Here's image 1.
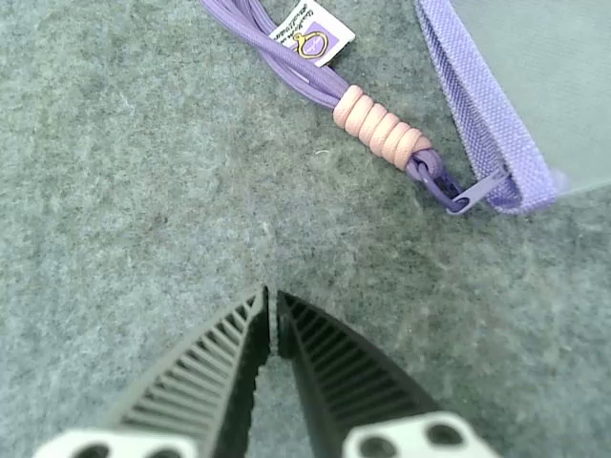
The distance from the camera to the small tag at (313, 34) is 16.3 cm.
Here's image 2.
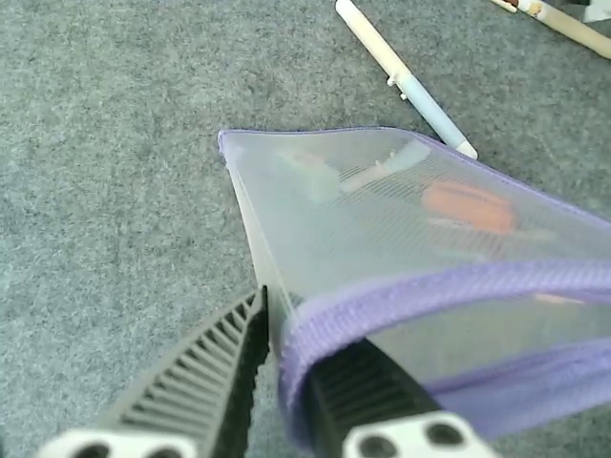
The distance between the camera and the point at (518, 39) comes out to 25.9 cm.
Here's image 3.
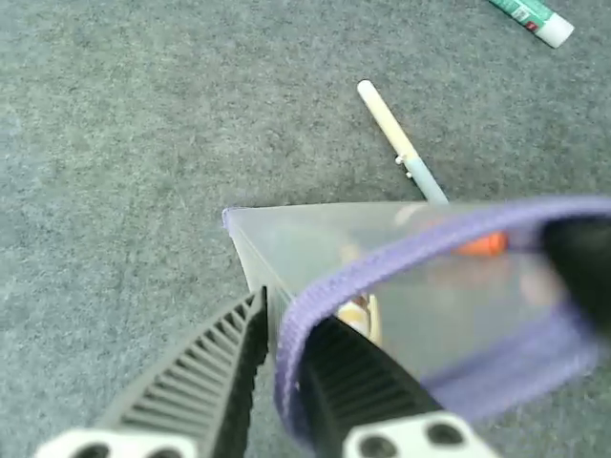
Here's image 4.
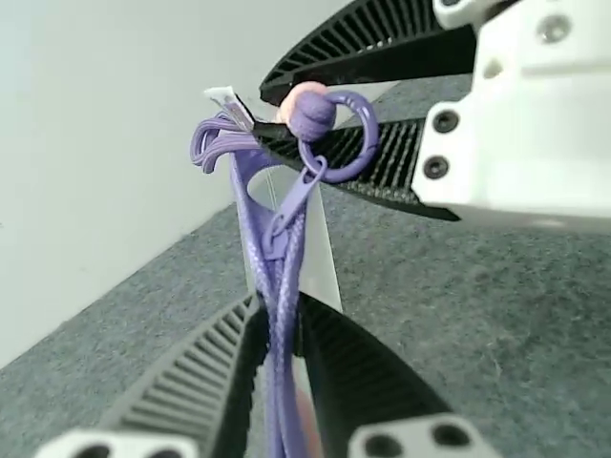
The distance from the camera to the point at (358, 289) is 31.9 cm.
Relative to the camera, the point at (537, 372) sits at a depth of 25.8 cm.
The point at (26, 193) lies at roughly 43.1 cm from the camera.
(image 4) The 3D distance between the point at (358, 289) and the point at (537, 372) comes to 12.2 cm.
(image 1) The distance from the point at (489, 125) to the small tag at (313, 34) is 7.1 cm.
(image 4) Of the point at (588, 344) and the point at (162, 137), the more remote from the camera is the point at (162, 137).
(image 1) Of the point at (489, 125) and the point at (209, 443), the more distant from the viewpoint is the point at (489, 125).
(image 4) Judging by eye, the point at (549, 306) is 28.2 cm from the camera.
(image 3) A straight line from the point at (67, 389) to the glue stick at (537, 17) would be 37.8 cm long.
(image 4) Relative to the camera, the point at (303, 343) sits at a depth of 11.7 cm.
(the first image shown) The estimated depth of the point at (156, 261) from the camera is 16.0 cm.
